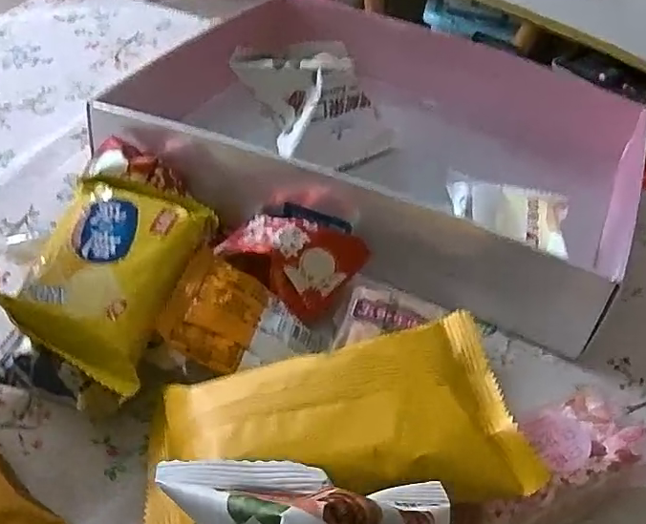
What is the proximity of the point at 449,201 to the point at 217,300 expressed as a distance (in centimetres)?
16.0

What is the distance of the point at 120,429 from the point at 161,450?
0.029 metres

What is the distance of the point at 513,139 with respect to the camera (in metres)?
0.421

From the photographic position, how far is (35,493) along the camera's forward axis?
8.45 inches

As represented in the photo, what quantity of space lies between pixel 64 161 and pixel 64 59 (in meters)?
0.136

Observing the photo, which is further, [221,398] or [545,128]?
[545,128]

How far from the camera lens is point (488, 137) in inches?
16.45

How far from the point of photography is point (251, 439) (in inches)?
7.47

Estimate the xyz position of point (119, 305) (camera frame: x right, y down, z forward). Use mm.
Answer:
(-68, 13, 233)

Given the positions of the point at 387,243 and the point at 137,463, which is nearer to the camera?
the point at 137,463

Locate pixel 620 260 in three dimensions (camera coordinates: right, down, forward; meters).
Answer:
(0.120, -0.005, 0.271)

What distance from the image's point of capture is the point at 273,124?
40.1 centimetres

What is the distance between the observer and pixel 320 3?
1.465ft

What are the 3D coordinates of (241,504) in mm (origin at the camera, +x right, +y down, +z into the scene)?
(-15, 45, 125)

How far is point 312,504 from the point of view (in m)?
0.123

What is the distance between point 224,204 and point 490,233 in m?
0.120

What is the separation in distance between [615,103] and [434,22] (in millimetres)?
795

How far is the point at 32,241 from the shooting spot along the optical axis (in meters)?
0.275

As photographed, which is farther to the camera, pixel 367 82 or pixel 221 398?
pixel 367 82

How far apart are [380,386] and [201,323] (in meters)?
0.071

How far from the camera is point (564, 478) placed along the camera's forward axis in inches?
8.34

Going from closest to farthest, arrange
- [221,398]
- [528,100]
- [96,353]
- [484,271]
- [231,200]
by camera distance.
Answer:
[221,398]
[96,353]
[484,271]
[231,200]
[528,100]

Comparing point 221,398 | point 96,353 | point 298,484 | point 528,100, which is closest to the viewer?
point 298,484
